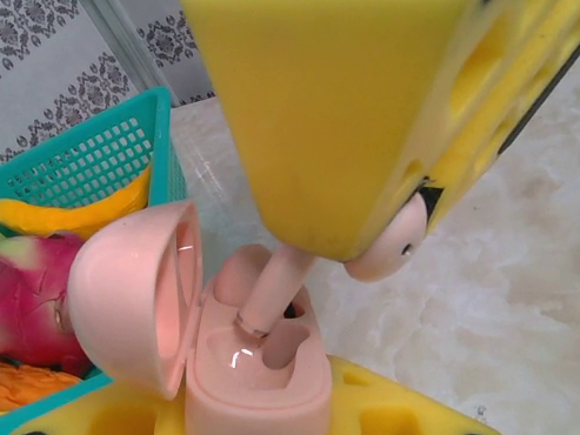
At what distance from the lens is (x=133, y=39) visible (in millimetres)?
702

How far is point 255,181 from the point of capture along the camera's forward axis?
0.07m

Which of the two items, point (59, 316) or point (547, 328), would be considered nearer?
point (547, 328)

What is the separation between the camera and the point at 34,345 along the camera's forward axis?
0.31 m

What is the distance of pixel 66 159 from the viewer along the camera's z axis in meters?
0.48

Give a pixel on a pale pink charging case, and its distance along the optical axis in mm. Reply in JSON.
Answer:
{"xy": [259, 400], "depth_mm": 57}

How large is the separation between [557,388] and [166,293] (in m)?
0.24

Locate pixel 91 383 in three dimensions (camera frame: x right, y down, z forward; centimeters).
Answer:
(-9.1, 7.6, 20.5)

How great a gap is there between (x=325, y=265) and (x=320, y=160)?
299 mm

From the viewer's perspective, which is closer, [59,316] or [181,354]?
[181,354]

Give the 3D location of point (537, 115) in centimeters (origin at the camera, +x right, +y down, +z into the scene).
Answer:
(19.5, -8.1, 38.2)

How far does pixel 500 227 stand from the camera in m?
0.32

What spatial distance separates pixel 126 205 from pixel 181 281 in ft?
1.21

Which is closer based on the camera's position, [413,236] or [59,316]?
[413,236]

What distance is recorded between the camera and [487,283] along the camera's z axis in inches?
11.48

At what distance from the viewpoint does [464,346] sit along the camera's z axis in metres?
0.27

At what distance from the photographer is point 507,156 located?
36.2cm

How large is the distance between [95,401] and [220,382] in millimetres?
22
